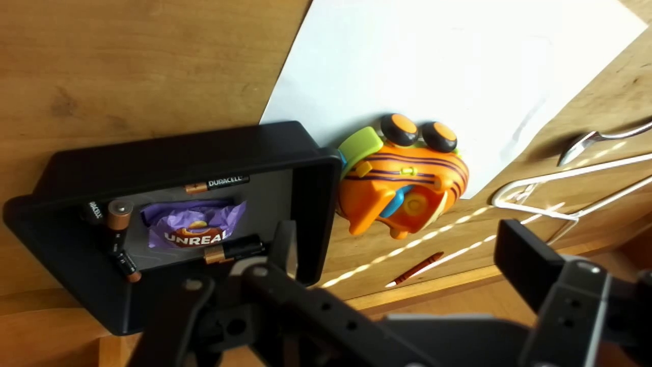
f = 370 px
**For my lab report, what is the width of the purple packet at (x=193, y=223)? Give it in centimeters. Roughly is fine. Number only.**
3

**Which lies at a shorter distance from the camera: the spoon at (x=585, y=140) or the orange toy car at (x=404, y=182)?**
orange toy car

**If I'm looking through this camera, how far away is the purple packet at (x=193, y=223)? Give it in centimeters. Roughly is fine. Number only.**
27

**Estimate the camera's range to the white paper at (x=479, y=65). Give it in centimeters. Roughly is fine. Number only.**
27

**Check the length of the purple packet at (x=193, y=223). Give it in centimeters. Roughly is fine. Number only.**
6

